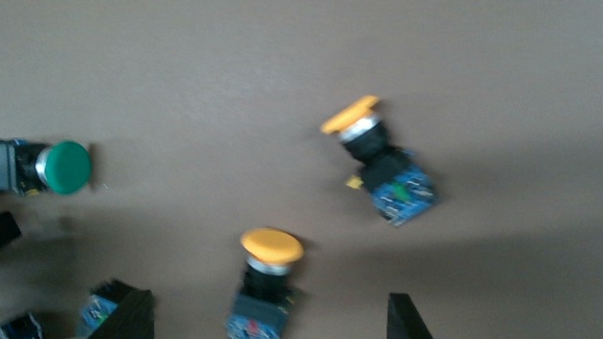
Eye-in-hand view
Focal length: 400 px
(1) If this photo were placed immediately to the right of another photo, would the green button seen at (68,166) be closer to the join than to this photo's outer edge?
Solution: Yes
(2) Seen from the camera, in which direction would pushing the green button seen at (68,166) sideways never bring it nearer to the orange-yellow-capped button seen at (271,246): right or left?
Solution: Left
